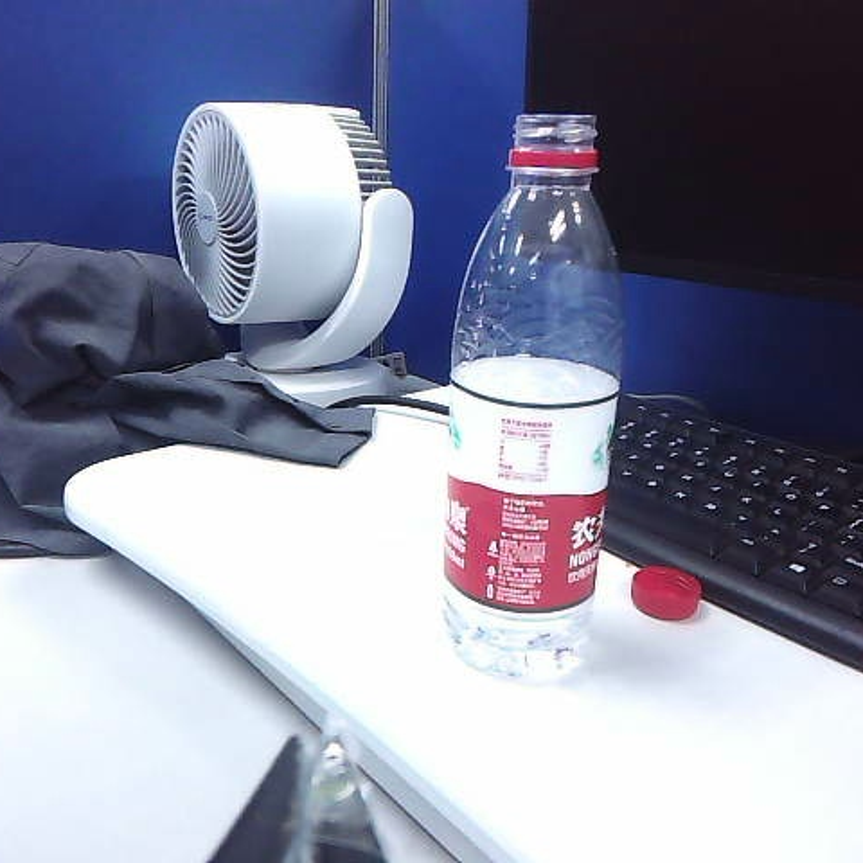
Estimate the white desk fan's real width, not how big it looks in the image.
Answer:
23.2 centimetres
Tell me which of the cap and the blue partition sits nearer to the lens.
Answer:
the cap
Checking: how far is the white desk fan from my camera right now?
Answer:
68.3 centimetres
